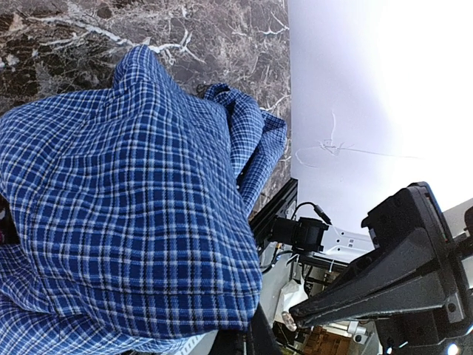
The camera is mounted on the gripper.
What's the depth to the cloth at <126, 214> (millimeters)?
84 mm

Do you think pixel <424, 109> or pixel <427, 195> is closer to the camera?
pixel <427, 195>

Pixel <366, 114>: how much farther than pixel <53, 48> (millimeters)?
446 mm

How much more depth does pixel <262, 223> have than pixel <403, 259> (millimeters)?
472 mm

Is distance camera to pixel <81, 302> smaller than 50 mm?
no

Work out how far pixel <427, 195> is from the cloth at <126, 214>. Report lengths in millimeters.
160 mm

What is the Euclidean distance between pixel <403, 259> and pixel <424, 109> (millimeters)?
611 mm

